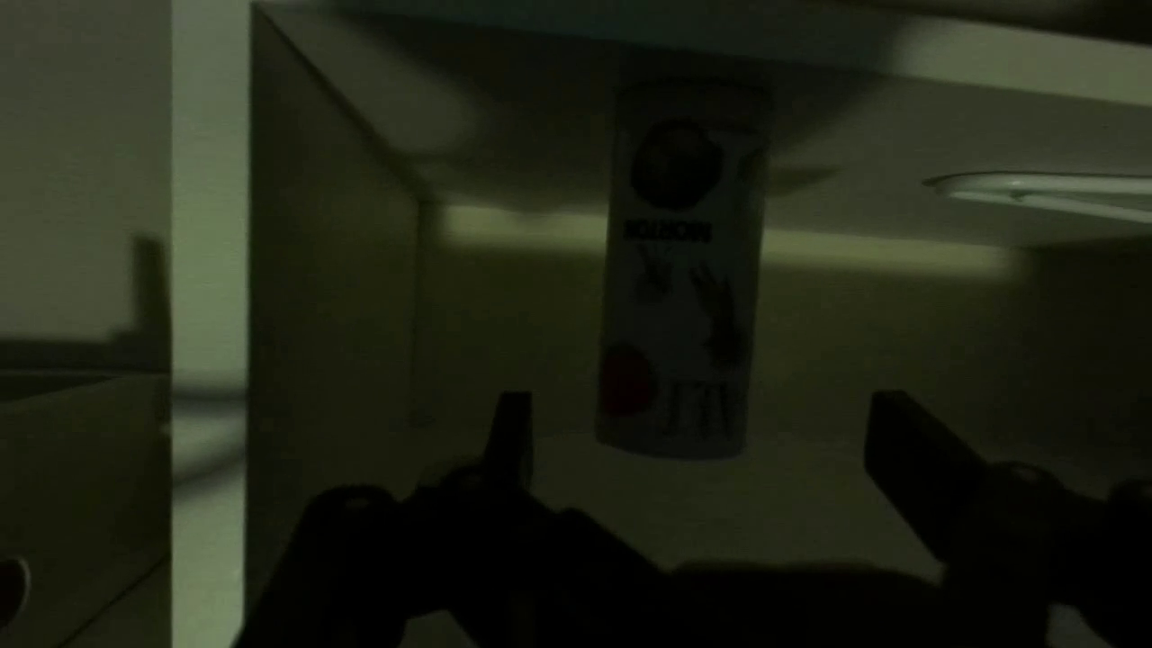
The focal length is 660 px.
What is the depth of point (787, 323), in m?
0.54
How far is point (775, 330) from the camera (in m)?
0.54
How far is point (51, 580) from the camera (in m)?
0.34
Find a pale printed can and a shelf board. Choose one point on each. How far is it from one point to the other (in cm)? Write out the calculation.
Pale printed can: pixel (679, 307), depth ≈ 15.9 cm
Shelf board: pixel (1017, 68), depth ≈ 14.2 cm
Difference across the image ≈ 8.6 cm
Depth difference = 15.9 - 14.2 = 1.7 cm
Total distance = √(difference across the image² + depth difference²) = √(8.6² + 1.7²) = 8.8 cm
